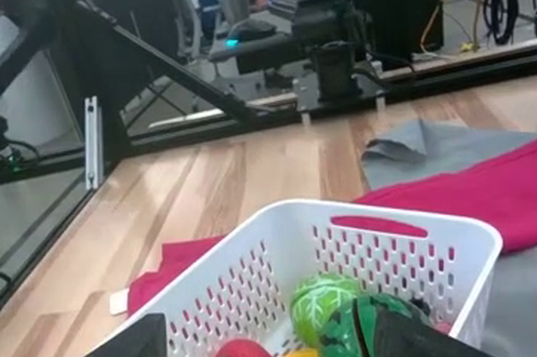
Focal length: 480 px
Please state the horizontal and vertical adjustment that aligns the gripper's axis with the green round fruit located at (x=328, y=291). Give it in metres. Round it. Go 0.05 metres to the right and 0.07 metres down.
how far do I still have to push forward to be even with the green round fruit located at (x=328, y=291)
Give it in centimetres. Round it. About 16 centimetres along the axis.
